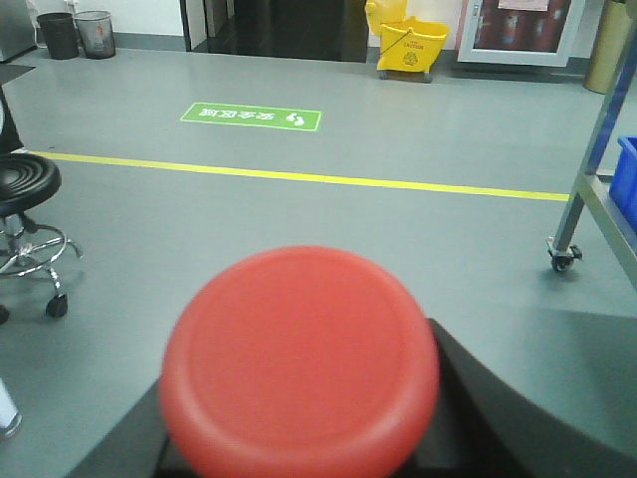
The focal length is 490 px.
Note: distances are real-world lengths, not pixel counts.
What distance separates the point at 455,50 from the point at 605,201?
2353 millimetres

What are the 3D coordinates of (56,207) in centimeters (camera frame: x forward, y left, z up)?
(205.0, 107.1, 6.3)

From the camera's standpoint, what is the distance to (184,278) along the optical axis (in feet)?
5.57

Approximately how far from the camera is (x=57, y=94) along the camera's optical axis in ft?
10.19

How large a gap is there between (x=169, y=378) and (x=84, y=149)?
8.826 ft

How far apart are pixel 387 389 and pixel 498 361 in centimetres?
150.2

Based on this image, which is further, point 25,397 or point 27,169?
point 27,169

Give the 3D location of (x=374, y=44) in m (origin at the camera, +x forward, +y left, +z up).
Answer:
(3.561, -0.424, 1.289)

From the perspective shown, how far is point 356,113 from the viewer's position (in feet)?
9.47

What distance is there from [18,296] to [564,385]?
1.70m

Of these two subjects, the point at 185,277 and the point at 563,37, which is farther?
the point at 563,37

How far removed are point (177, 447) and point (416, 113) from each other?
296.9 centimetres

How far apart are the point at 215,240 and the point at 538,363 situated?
116.9cm

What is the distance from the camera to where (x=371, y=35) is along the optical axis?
3.54m

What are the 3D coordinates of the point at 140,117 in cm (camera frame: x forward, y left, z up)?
(281.4, 99.4, 60.3)

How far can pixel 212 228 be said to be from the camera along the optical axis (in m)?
1.94

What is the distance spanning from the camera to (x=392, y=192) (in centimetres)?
216.7

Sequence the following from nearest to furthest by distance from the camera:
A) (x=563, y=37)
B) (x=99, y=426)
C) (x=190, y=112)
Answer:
(x=99, y=426) < (x=190, y=112) < (x=563, y=37)

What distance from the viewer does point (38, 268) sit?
1.54 m

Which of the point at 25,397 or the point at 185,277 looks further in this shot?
the point at 185,277

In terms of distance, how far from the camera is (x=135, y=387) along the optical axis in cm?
134.7

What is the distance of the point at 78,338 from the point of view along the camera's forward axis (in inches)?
58.58

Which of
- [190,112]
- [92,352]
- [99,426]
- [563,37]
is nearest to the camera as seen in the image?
[99,426]
